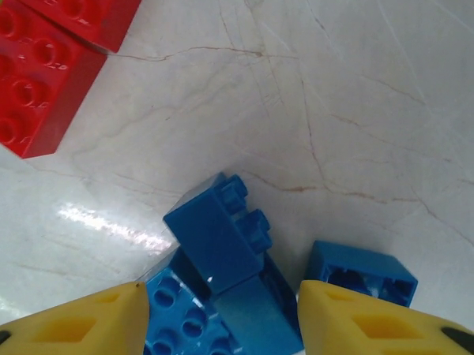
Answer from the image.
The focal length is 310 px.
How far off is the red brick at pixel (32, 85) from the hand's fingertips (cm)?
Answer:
9.5cm
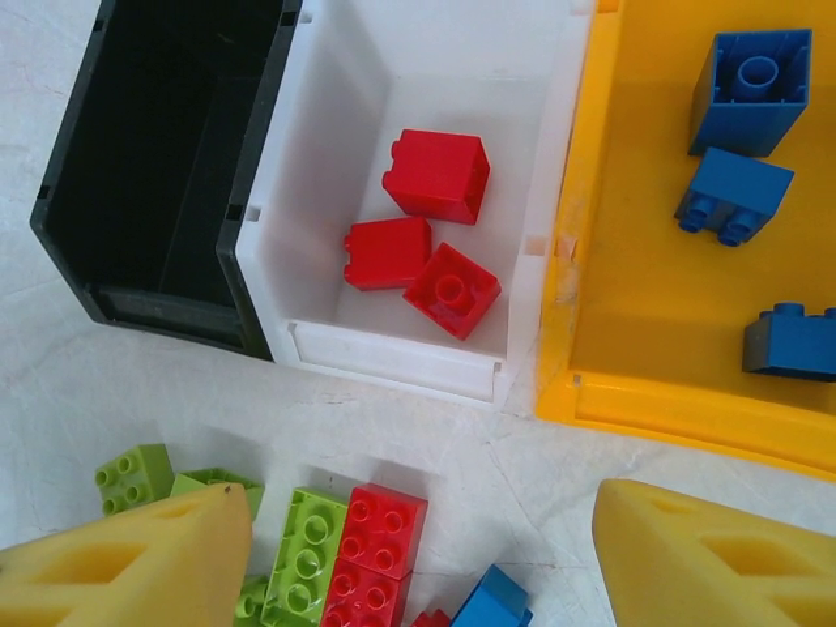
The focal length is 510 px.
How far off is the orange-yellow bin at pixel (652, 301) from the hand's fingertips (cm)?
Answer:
17.3cm
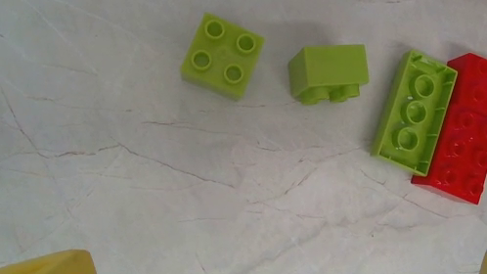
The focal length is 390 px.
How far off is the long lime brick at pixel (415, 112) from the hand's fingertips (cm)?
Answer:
14.9cm
